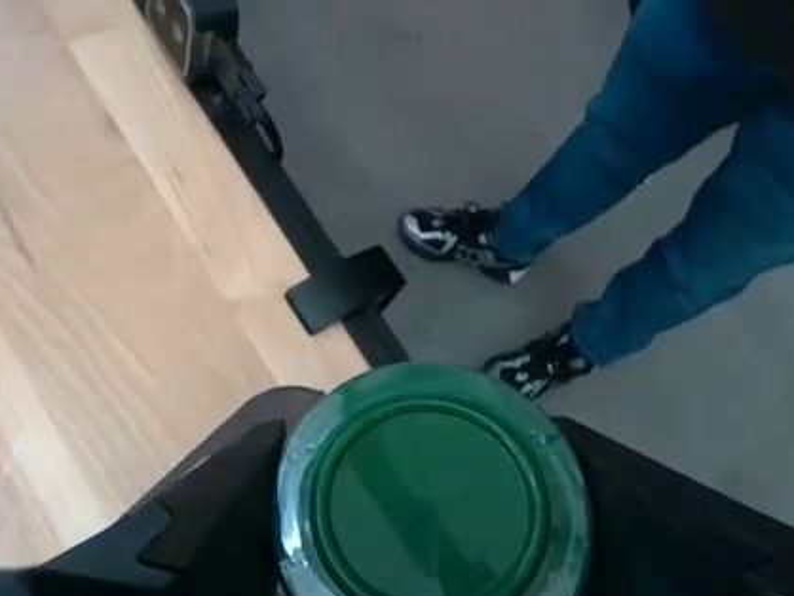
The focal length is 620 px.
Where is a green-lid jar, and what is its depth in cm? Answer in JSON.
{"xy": [432, 511], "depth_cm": 8.2}
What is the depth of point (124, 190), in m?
0.306
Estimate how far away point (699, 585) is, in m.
0.062
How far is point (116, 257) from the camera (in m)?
0.294
